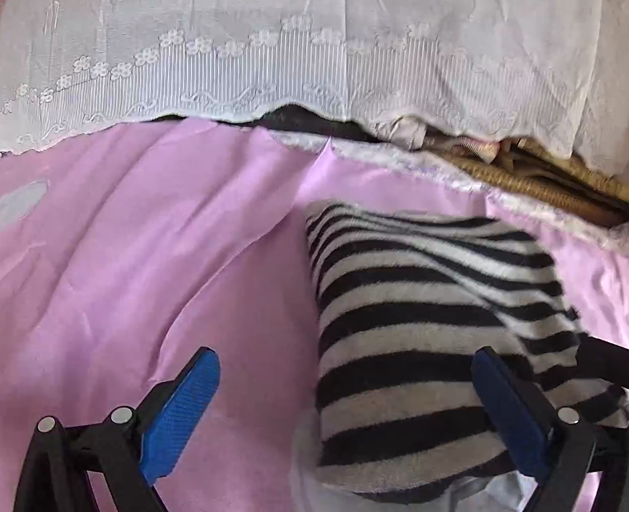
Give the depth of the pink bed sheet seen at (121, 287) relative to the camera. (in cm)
19.6 centimeters from the camera.
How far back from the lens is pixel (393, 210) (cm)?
Close to 34.8 centimeters.
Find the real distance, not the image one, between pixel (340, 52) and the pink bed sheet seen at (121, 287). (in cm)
Somewhere around 49.8 centimeters.
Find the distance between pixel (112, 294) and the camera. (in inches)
Estimated at 7.4 inches.
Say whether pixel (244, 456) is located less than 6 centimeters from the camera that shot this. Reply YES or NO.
NO
